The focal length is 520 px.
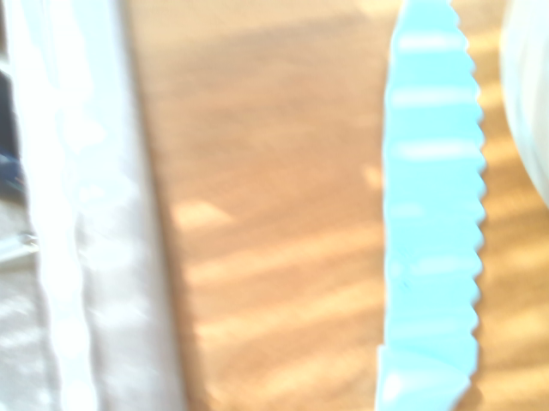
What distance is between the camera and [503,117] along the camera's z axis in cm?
20.1

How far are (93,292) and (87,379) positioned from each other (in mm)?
28

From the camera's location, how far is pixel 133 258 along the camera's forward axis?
0.176 meters

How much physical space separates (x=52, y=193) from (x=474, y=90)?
0.159m

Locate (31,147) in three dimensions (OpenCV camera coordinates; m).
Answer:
(-0.085, -0.021, 0.183)

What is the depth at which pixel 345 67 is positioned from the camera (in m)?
0.200

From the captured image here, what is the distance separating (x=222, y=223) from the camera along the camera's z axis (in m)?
0.190

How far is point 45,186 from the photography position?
0.592ft

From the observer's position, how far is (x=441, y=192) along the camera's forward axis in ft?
0.637

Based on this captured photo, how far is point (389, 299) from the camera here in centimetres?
18.9

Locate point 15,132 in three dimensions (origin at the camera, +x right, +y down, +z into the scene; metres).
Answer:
(-0.093, -0.027, 0.188)

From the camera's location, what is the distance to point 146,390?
170 millimetres

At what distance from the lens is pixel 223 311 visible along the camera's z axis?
7.31 inches

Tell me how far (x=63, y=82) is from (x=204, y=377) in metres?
0.115

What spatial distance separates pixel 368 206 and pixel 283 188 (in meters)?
0.032

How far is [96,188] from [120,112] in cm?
2.8

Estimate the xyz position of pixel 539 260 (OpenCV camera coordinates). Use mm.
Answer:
(98, 20, 194)

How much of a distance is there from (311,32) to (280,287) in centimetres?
9.8
